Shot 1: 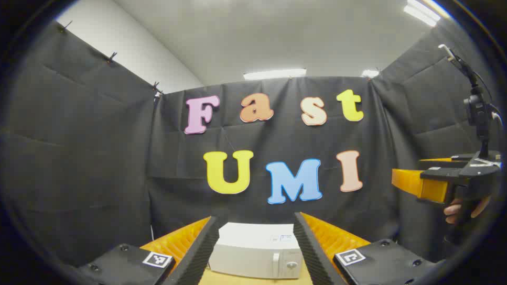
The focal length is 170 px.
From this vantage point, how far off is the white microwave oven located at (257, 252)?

roughly 0.56 meters

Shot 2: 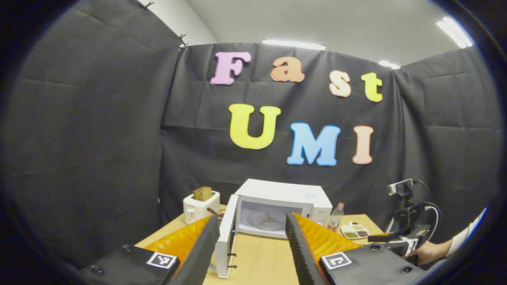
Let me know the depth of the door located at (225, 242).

roughly 0.37 meters

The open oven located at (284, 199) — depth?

roughly 0.70 meters

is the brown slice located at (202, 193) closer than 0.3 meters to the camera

no

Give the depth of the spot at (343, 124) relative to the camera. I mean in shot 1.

roughly 1.15 meters

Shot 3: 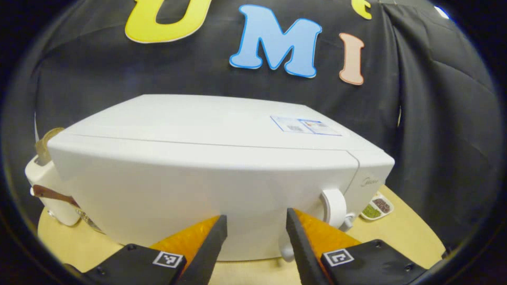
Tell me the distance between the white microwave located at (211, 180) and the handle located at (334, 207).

roughly 0.12 meters

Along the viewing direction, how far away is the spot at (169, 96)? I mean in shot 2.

roughly 1.16 meters

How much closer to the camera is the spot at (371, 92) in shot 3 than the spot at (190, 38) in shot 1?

1.38 meters

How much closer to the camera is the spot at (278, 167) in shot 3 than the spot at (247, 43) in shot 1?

2.19 meters

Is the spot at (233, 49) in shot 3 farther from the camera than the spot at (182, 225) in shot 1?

no

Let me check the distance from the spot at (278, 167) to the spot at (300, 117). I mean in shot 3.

roughly 0.18 meters

